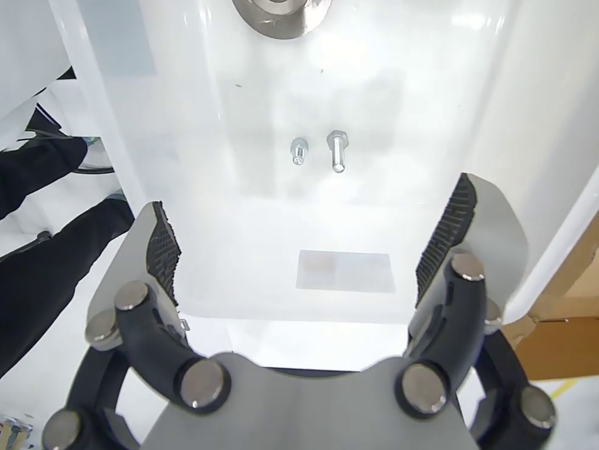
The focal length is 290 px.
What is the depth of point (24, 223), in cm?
117.5
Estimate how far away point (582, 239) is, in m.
0.18
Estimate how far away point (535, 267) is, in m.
0.14
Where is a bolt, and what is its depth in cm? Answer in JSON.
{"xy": [338, 139], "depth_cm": 19.8}
